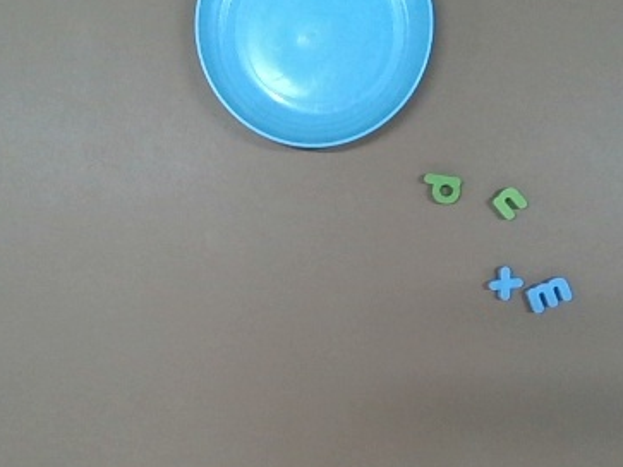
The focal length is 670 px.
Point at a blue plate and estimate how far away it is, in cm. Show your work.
Pixel: (316, 0)
Opposite edges: (196, 24), (433, 24)
Size in the image = 433 − 196 = 237 px
Physical size ≈ 19.8 cm
Depth = focal length × physical size ÷ size in the image = 670 × 19.8 ÷ 237 = 56.0 cm
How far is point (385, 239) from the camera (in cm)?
60.2
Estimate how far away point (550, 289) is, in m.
0.601
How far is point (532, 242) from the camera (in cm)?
60.0
